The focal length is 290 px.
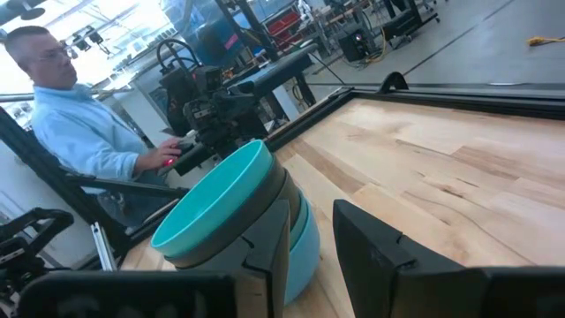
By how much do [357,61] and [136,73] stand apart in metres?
3.396

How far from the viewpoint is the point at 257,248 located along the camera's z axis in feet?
0.221

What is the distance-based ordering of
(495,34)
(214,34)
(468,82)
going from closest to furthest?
(214,34)
(468,82)
(495,34)

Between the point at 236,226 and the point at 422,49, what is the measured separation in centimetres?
384.8

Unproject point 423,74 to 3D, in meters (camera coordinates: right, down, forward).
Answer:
(1.397, -0.863, 2.855)

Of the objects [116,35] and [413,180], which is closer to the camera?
[413,180]

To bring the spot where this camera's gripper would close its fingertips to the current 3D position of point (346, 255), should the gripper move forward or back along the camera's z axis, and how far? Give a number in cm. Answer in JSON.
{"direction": "back", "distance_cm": 2.0}

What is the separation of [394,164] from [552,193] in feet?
0.609

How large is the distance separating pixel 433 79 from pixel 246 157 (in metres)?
2.812

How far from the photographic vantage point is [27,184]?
328.8 cm

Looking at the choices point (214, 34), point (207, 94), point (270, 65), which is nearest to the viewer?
point (207, 94)

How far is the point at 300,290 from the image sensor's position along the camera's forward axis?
0.263m

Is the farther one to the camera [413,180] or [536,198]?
[413,180]

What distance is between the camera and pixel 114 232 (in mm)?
715

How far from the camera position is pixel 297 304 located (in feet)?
1.001

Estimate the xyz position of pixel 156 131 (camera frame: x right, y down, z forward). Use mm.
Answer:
(-2113, -487, 4724)

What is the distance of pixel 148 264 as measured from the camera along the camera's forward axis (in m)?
0.598

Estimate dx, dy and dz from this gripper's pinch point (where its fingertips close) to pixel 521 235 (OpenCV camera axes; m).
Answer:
(0.189, 0.045, 0.130)

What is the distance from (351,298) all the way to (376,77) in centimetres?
372.4

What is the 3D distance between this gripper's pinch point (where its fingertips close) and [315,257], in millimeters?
179

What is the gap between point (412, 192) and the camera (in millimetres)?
353

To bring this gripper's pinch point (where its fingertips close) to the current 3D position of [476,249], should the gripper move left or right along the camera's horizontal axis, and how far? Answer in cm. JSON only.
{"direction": "right", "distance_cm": 15.9}

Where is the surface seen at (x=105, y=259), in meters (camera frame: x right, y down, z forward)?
(-0.418, 0.231, 0.663)

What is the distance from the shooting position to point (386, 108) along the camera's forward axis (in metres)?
0.604

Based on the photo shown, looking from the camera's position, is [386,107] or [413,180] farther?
[386,107]

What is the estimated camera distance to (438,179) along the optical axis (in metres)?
0.347

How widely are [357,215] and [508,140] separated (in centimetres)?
35.1
